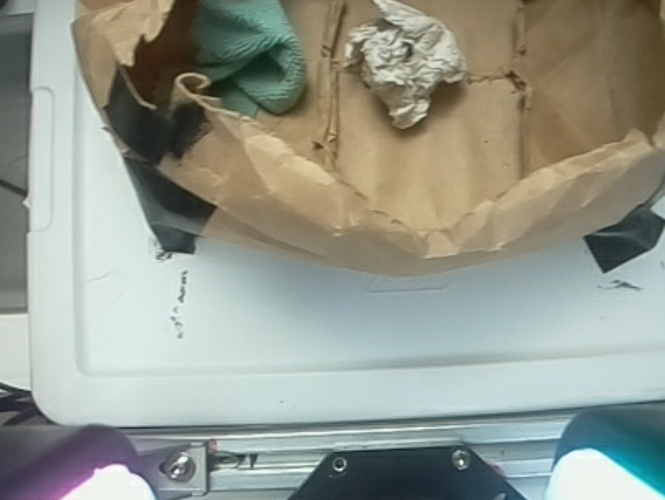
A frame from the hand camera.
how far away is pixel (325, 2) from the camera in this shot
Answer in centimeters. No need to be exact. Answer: 31
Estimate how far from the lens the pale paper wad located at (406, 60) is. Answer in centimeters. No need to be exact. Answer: 28
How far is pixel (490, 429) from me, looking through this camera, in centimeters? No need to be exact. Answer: 30
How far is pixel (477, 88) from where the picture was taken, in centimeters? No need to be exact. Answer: 30
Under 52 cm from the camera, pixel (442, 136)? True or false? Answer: true
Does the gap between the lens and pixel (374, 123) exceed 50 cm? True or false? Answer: false
